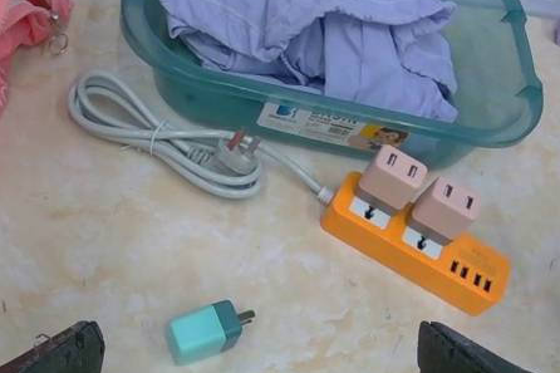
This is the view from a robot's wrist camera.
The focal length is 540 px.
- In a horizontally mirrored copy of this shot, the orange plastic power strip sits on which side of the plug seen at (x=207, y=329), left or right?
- Left
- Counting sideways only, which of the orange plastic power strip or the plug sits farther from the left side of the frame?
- The orange plastic power strip
